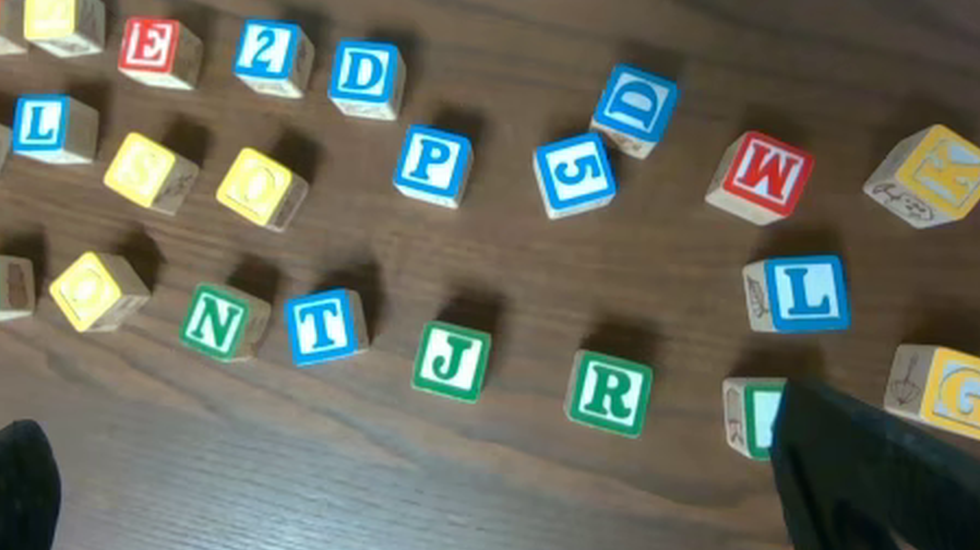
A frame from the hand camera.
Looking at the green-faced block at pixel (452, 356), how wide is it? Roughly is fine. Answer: 3 cm
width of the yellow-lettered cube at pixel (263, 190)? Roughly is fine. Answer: 4 cm
